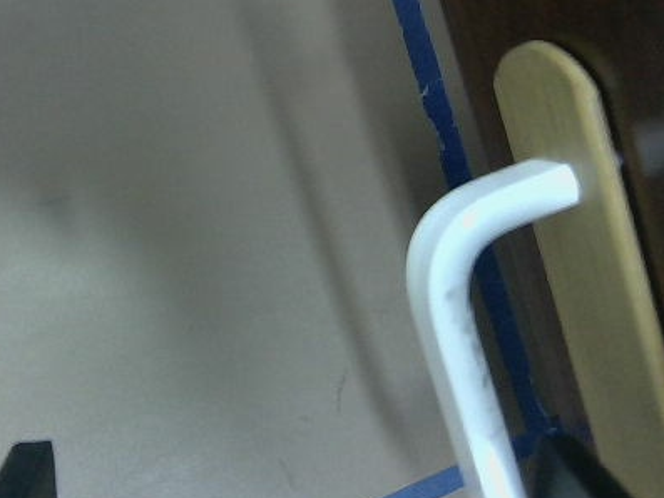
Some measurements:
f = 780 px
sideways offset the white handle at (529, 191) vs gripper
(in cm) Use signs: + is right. 5.4
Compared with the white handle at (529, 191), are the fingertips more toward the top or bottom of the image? bottom
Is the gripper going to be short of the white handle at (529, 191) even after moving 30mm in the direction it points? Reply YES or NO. NO
